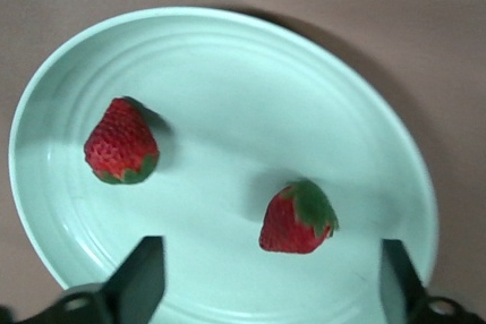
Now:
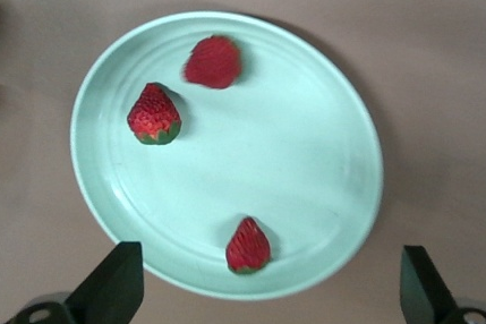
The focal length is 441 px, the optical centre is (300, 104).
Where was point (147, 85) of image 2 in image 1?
[114, 101]
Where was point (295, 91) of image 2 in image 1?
[318, 120]
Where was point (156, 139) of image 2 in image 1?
[122, 180]
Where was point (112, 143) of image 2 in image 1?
[70, 172]
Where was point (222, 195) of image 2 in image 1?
[214, 244]
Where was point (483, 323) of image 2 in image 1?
on the gripper
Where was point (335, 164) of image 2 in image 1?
[369, 220]
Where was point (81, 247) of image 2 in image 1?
[38, 288]
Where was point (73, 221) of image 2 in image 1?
[27, 257]
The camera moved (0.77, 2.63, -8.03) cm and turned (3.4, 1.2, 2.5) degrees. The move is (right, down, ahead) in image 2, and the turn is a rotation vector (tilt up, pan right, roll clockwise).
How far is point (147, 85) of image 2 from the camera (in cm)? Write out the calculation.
In image 1: (114, 101)
Lens distortion: small
Without the rotation = (114, 101) rotated by (-3.4, -1.2, -2.5) degrees = (103, 136)
Parallax in y = 136 − 85 = 51 px
Pixels from centre = 136 − 104 = 32 px
Depth = (focal length × move down − pixels from centre × move ahead) ÷ parallax = (441 × 2.63 − 32 × (-8.03)) ÷ 51 = (1159.83 − (-256.96)) ÷ 51 = 1416.79 ÷ 51 = 27.8 cm
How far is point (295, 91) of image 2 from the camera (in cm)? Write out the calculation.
In image 1: (318, 120)
Lens distortion: small
Without the rotation = (318, 120) rotated by (-3.4, -1.2, -2.5) degrees = (310, 146)
Parallax in y = 146 − 91 = 55 px
Pixels from centre = 146 − 104 = 42 px
Depth = (focal length × move down − pixels from centre × move ahead) ÷ parallax = (441 × 2.63 − 42 × (-8.03)) ÷ 55 = (1159.83 − (-337.26)) ÷ 55 = 1497.09 ÷ 55 = 27.2 cm
